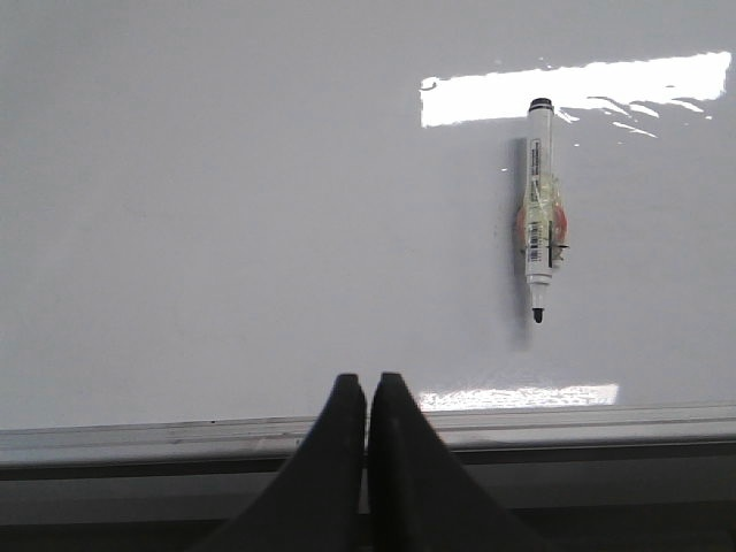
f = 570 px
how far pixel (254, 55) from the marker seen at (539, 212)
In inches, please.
8.6
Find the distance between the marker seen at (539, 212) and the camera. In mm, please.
328
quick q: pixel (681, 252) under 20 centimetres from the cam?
no
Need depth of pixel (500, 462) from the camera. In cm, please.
31.4
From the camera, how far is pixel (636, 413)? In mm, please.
314
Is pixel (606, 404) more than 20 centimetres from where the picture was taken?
yes
